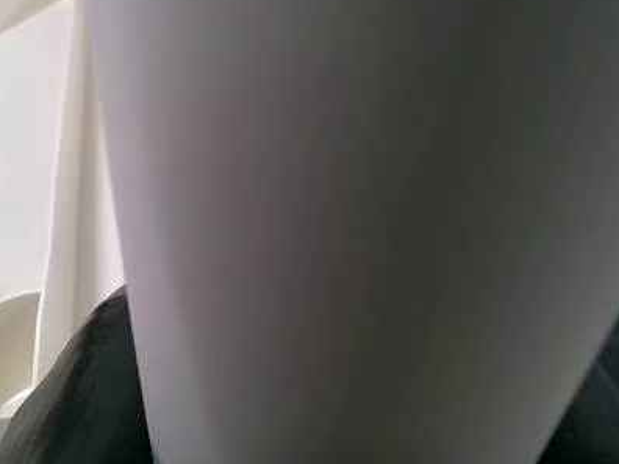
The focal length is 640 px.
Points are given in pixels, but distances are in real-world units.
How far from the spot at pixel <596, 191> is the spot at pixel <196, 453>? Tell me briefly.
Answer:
About 4.1 centimeters, straight-line.
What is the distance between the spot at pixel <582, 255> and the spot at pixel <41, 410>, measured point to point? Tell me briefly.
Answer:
5.2 centimeters or so.
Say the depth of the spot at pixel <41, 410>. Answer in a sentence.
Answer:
That's 6.0 centimeters.
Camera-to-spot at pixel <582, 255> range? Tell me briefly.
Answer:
Roughly 5.5 centimeters.
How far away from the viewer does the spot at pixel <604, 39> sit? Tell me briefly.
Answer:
4.4 centimeters.
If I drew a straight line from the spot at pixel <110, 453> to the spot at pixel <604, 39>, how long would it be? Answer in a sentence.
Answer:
They're about 5.2 centimeters apart.
